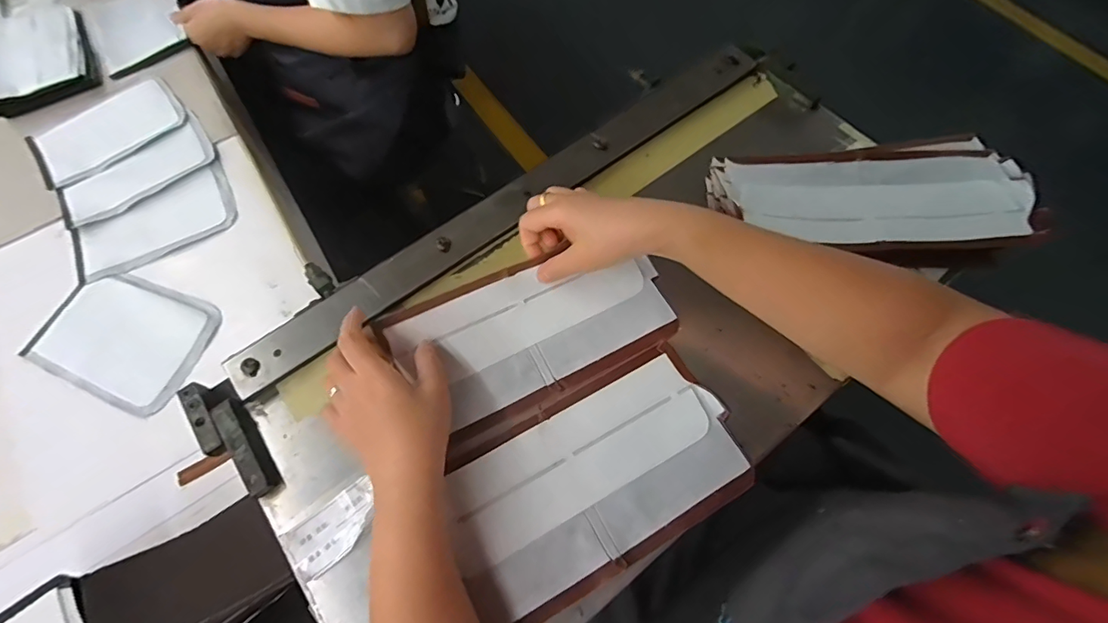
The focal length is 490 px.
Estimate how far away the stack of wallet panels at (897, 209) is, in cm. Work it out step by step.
Endpoints: (707, 205), (1032, 175)
Physical size ≈ 28.2 cm
Size in pixels = √((1032 - 707)² + (205 - 175)²) = 326 px
Distance = focal length · physical size / size in pixels = 490 · 28.2 / 326 = 42.4 cm
